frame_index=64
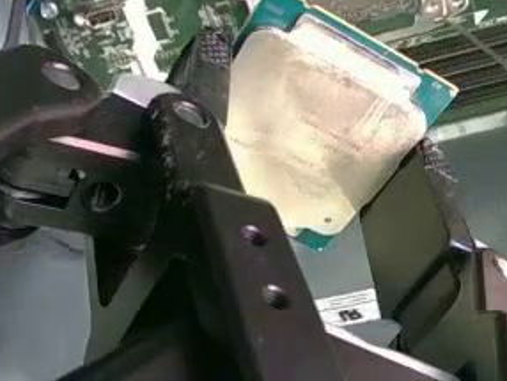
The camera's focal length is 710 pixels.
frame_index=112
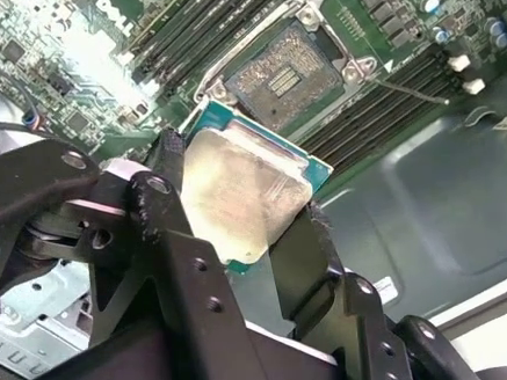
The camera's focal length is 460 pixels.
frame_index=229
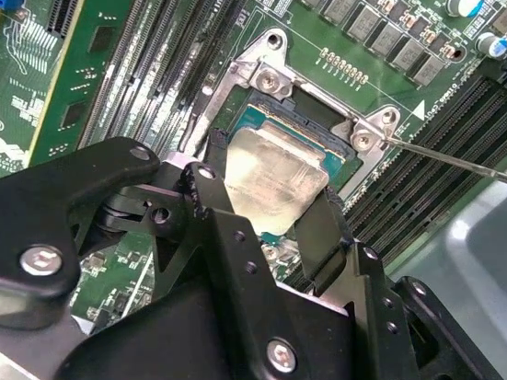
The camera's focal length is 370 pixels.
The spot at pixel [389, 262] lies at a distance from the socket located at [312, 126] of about 89mm.
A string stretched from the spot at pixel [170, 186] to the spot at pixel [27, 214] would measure 46mm.
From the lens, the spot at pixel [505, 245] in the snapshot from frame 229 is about 154mm away.
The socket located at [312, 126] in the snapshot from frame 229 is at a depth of 149mm.
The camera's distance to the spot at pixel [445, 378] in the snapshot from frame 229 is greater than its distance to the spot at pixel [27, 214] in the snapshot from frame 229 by 25mm.
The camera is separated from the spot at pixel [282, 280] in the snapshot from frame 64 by 82mm.
